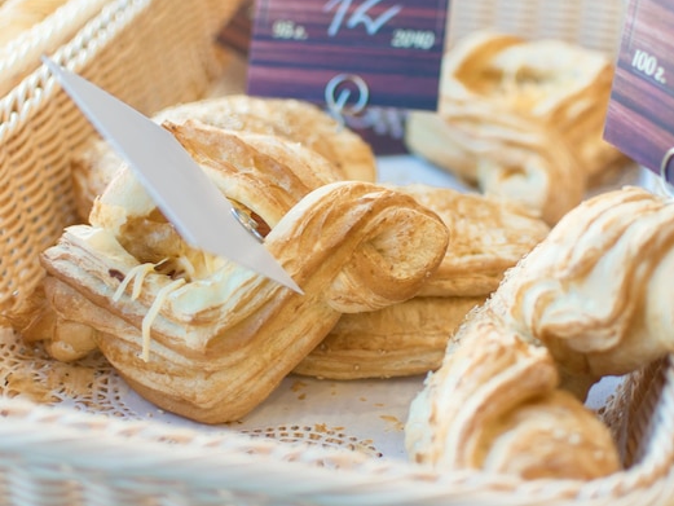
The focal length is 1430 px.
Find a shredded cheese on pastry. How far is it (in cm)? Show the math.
Pixel: (155, 304)
Endpoints: (146, 263), (146, 361)
Apparent size = 361 - 263 = 98 px
Real size ≈ 2.9 cm
Depth = focal length * real size / apparent size = 1430 * 2.9 / 98 = 42.3 cm
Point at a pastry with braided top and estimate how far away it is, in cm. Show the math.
Pixel: (224, 302)
Endpoints: (45, 333), (437, 220)
Apparent size = sqrt((437 - 45)^2 + (333 - 220)^2) = 408 px
Real size ≈ 12.4 cm
Depth = focal length * real size / apparent size = 1430 * 12.4 / 408 = 43.5 cm
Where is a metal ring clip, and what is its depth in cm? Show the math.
Pixel: (344, 95)
Endpoints: (335, 119), (355, 75)
Apparent size = sqrt((355 - 335)^2 + (119 - 75)^2) = 48 px
Real size ≈ 1.9 cm
Depth = focal length * real size / apparent size = 1430 * 1.9 / 48 = 56.6 cm
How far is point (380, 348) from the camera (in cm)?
46.7
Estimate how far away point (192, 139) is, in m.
0.440
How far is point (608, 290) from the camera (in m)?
0.376
